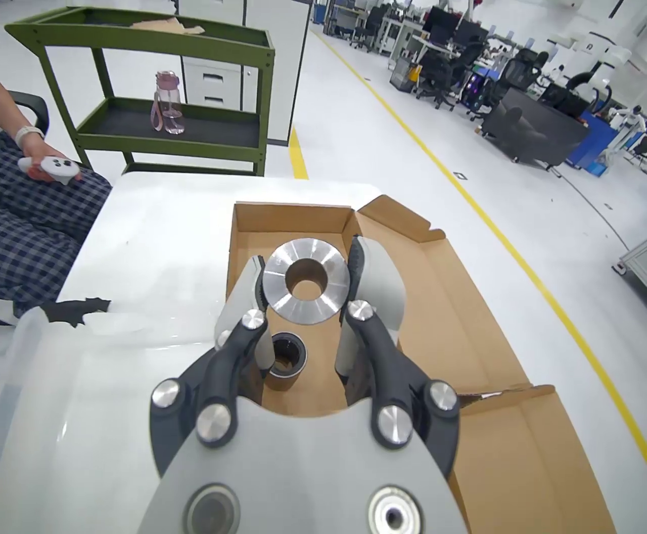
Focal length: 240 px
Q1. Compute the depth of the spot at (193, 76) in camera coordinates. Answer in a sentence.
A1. The estimated depth of the spot at (193, 76) from the camera is 1.472m.

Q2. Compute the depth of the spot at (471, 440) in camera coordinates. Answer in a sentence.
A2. The estimated depth of the spot at (471, 440) from the camera is 0.258m.

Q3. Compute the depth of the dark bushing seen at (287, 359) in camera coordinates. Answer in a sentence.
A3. The estimated depth of the dark bushing seen at (287, 359) from the camera is 0.292m.

